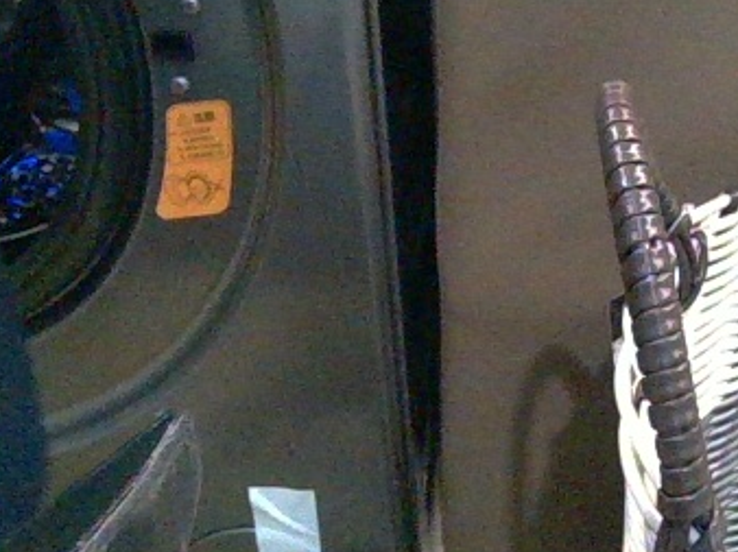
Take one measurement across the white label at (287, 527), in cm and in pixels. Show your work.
True span ≈ 3.9 cm
Opposite edges: (257, 530), (318, 524)
Apparent span = √((318 − 257)² + (530 − 524)²) = 61 px
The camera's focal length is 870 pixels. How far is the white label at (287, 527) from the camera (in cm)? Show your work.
Depth = focal length × true span ÷ apparent span = 870 × 3.9 ÷ 61 = 55.6 cm
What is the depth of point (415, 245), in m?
0.464
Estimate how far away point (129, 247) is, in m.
0.443
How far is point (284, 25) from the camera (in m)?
0.375
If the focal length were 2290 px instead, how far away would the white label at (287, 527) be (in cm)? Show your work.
Depth = focal length × true span ÷ apparent span = 2290 × 3.9 ÷ 61 = 146.4 cm
